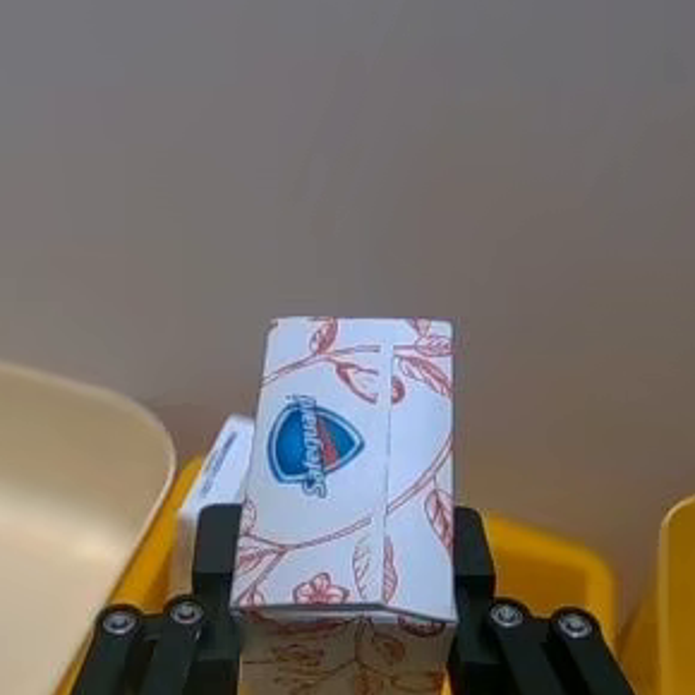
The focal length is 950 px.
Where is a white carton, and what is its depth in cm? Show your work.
Position in the image: (343, 552)
Opposite edges: (242, 528), (451, 526)
Size in the image = √((451 - 242)² + (528 - 526)²) = 209 px
Real size ≈ 3.3 cm
Depth = focal length · real size / size in the image = 950 · 3.3 / 209 = 15.0 cm
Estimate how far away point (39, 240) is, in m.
0.39
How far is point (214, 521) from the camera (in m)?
0.16
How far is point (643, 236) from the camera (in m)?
0.32
